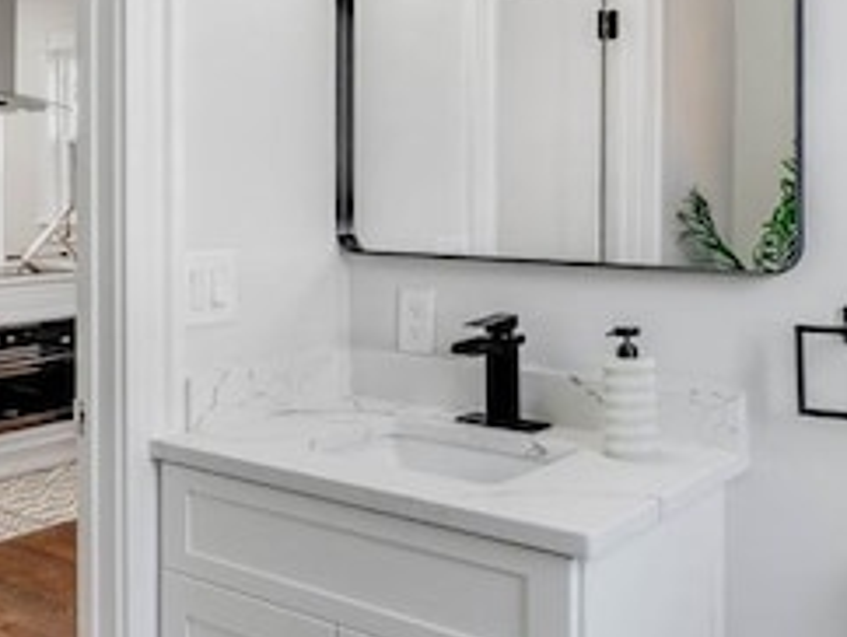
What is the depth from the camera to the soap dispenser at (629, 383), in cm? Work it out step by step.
Edges: (629, 324), (629, 457)
Real size parallel to the image plane ≈ 19.9 cm
Size in pixels = 457 − 324 = 133 px
Focal length ≈ 1180 px
Depth = focal length × real size / size in pixels = 1180 × 19.9 / 133 = 176.6 cm
